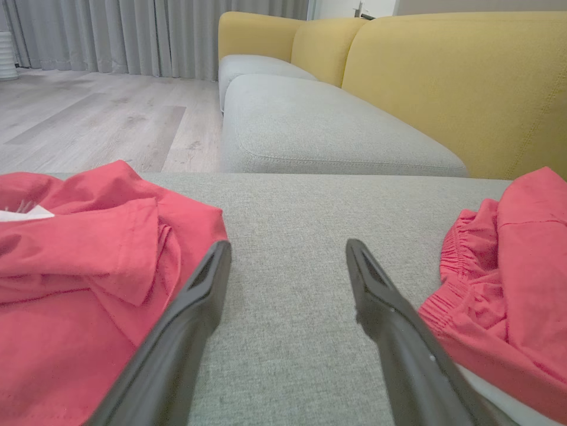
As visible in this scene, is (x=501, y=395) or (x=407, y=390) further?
(x=501, y=395)

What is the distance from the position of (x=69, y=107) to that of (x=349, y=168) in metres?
2.03

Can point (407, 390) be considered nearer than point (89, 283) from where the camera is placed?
Yes

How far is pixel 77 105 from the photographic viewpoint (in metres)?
1.90

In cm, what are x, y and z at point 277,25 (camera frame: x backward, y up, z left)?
(-239.9, 153.6, 4.4)

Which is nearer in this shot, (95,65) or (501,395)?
(501,395)

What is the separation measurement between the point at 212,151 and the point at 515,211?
1.36 meters

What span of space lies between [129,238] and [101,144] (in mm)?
1503

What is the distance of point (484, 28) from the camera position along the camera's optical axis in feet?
2.43

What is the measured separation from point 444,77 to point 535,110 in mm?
306

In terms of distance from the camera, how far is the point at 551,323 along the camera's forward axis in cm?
16.1

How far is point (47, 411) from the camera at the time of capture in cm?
10.0

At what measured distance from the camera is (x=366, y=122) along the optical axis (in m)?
0.74

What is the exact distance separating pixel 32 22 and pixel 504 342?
13.288ft

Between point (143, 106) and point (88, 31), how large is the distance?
1649 millimetres

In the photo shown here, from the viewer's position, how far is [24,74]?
2.59m

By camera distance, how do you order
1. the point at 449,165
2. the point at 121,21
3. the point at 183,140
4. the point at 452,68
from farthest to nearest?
the point at 121,21
the point at 183,140
the point at 452,68
the point at 449,165

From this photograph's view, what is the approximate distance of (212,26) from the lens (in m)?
3.05

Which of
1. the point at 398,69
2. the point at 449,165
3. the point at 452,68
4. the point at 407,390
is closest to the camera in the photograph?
the point at 407,390

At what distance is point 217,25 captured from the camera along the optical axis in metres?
3.05

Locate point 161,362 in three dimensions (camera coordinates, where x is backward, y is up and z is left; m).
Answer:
(-0.061, -0.033, 0.027)

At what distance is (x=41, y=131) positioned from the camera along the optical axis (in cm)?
143.1

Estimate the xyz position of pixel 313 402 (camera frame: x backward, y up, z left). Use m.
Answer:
(-0.139, -0.095, -0.015)
